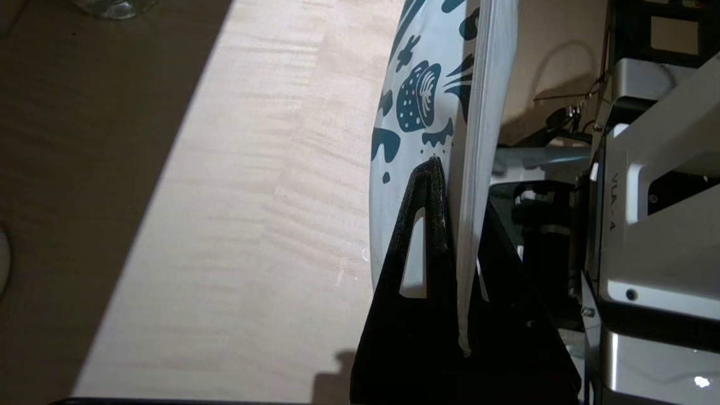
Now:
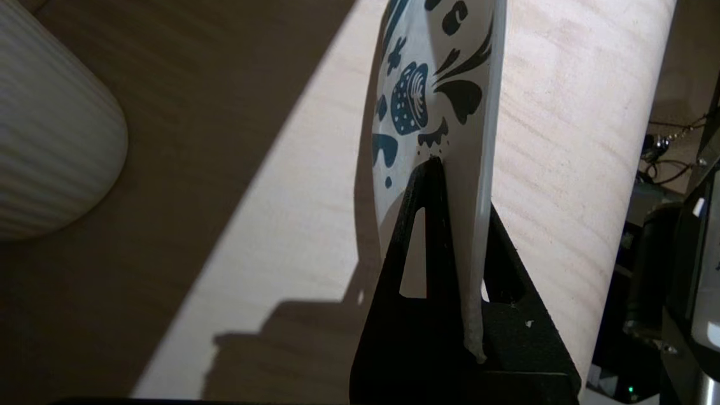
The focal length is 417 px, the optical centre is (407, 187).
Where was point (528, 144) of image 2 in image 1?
[331, 178]
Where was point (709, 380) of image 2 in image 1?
[613, 335]
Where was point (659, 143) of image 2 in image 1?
[571, 113]
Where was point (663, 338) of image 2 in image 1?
[583, 301]
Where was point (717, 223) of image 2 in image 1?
[609, 184]
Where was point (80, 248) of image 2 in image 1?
out of view
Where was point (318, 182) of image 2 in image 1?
[160, 250]
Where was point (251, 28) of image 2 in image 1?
[97, 142]
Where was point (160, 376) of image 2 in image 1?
out of view
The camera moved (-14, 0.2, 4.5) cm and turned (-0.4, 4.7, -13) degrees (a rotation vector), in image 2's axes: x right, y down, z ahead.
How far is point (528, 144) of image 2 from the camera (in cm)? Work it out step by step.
Match in image 1: (331, 178)
Lens distortion: small
Without the rotation = (331, 178) rotated by (0.4, -4.7, 13) degrees = (300, 154)
Shift in x = 300 − 528 = -228 px
Pixels from centre = 300 − 407 = -107 px
Depth = (focal length × move right − pixels from centre × move ahead) / shift = (417 × (-14) − (-107) × 4.5) / (-228) = (-5838 − (-481.5)) / (-228) = -5356.5 / (-228) = 23.5 cm
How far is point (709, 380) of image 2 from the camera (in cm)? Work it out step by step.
Match in image 1: (613, 335)
Lens distortion: small
Without the rotation = (613, 335) rotated by (0.4, -4.7, 13) degrees = (536, 364)
Shift in x = 536 − 709 = -173 px
Pixels from centre = 536 − 407 = 129 px
Depth = (focal length × move right − pixels from centre × move ahead) / shift = (417 × (-14) − 129 × 4.5) / (-173) = (-5838 − 580.5) / (-173) = -6418.5 / (-173) = 37.1 cm
